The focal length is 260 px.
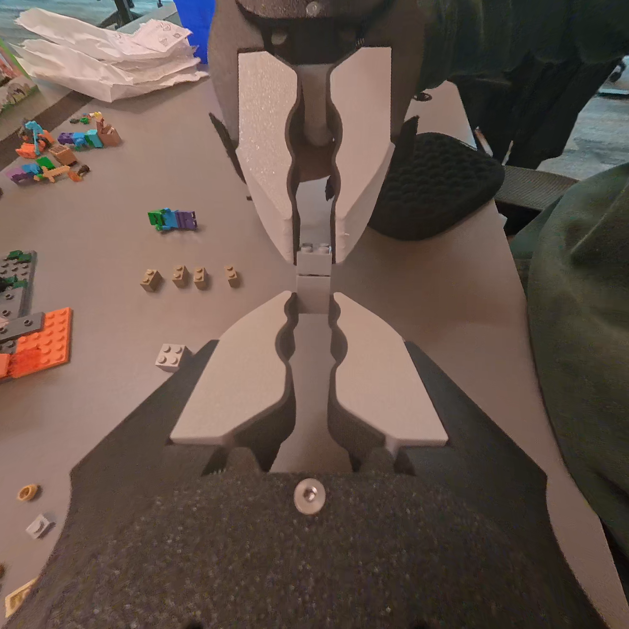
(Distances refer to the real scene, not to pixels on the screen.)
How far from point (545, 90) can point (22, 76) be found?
43.44 inches

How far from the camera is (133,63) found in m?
0.400

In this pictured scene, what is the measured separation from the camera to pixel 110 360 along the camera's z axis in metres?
0.190

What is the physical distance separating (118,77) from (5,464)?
479mm

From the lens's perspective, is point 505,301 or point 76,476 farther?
point 505,301

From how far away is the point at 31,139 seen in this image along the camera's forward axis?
0.323 m

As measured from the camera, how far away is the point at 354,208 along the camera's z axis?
115mm

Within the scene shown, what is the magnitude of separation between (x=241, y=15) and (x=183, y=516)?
18.2cm

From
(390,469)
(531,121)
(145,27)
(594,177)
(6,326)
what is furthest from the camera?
(531,121)

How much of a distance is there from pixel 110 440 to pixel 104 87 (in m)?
0.522

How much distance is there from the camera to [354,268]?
0.239 meters

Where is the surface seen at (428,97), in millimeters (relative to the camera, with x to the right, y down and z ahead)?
(182, -347, 423)

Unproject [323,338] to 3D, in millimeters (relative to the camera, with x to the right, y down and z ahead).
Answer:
(7, 18, 202)

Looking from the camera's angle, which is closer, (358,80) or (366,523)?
(366,523)

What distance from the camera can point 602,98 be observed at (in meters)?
2.103

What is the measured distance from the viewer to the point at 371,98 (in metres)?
0.114

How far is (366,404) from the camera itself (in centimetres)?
7.1

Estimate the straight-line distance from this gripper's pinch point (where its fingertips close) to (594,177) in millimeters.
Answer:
327

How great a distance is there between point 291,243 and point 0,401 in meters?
0.223

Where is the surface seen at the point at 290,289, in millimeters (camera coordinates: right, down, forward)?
(-21, -22, 226)

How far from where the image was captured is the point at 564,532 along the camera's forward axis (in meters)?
0.143

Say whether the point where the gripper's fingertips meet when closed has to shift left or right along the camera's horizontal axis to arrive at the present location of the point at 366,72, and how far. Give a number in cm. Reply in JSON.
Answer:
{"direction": "right", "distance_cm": 2.4}

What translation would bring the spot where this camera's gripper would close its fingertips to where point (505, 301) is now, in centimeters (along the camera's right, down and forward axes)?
(16.1, -0.2, 7.8)

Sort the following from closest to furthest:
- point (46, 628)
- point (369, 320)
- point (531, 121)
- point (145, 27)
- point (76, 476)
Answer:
point (46, 628)
point (369, 320)
point (76, 476)
point (145, 27)
point (531, 121)

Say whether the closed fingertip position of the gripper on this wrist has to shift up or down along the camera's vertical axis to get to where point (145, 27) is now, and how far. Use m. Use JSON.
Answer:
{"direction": "up", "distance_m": 0.472}

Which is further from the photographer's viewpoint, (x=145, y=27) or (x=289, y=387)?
(x=145, y=27)

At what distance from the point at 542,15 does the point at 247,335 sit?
0.338 metres
